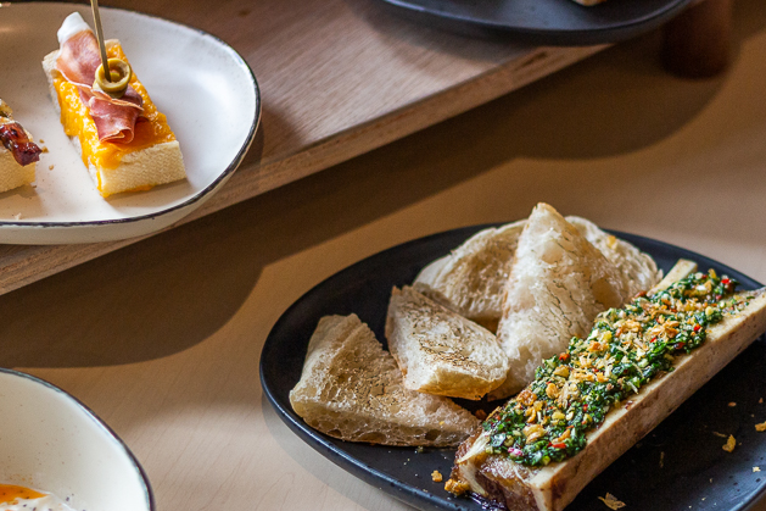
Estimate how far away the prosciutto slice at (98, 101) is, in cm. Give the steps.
Opposite edges: (69, 36), (132, 140)
True size ≈ 5.4 cm
Apparent size = sqrt((132 - 69)^2 + (140 - 36)^2) = 122 px
Focal length ≈ 1890 px
Distance = focal length * true size / apparent size = 1890 * 5.4 / 122 = 83.7 cm
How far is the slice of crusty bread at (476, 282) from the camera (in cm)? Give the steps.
Opposite edges: (525, 220), (472, 320)
True size ≈ 5.3 cm
Apparent size = sqrt((525 - 472)^2 + (320 - 220)^2) = 113 px
Distance = focal length * true size / apparent size = 1890 * 5.3 / 113 = 88.6 cm
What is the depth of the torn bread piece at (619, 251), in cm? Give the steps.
Opposite edges: (569, 215), (634, 297)
True size ≈ 4.9 cm
Apparent size = sqrt((634 - 569)^2 + (297 - 215)^2) = 105 px
Distance = focal length * true size / apparent size = 1890 * 4.9 / 105 = 88.2 cm
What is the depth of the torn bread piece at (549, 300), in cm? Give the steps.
Opposite edges: (488, 393), (621, 280)
True size ≈ 7.9 cm
Apparent size = sqrt((621 - 488)^2 + (393 - 280)^2) = 175 px
Distance = focal length * true size / apparent size = 1890 * 7.9 / 175 = 85.3 cm
